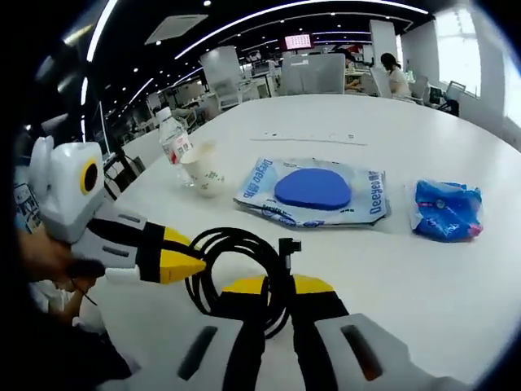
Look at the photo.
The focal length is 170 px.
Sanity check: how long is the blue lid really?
~118 mm.

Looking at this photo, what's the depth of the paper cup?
~263 mm.

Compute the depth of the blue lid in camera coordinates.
~251 mm.

